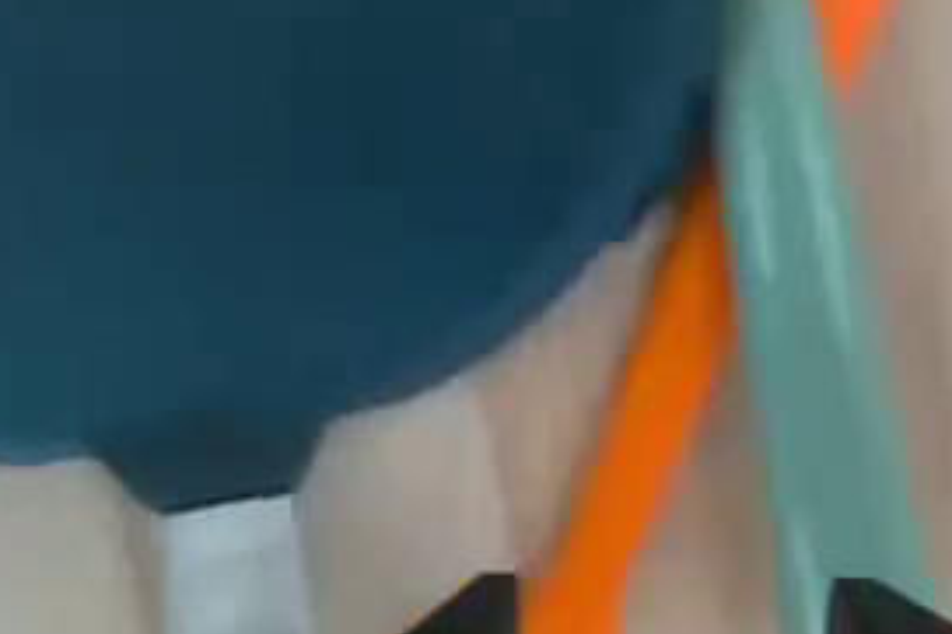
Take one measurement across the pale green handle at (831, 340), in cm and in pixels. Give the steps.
Actual size ≈ 1.6 cm
Opposite edges: (748, 353), (879, 334)
Size in the image = √((879 - 748)² + (353 - 334)²) = 132 px
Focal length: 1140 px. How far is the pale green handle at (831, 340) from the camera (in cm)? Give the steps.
Distance from the camera = focal length · actual size / size in the image = 1140 · 1.6 / 132 = 13.8 cm
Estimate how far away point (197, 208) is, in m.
0.12
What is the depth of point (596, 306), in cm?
14.7
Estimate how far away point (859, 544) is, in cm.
14.1
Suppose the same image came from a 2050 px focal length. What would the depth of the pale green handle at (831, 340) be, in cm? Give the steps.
Distance from the camera = focal length · actual size / size in the image = 2050 · 1.6 / 132 = 24.8 cm
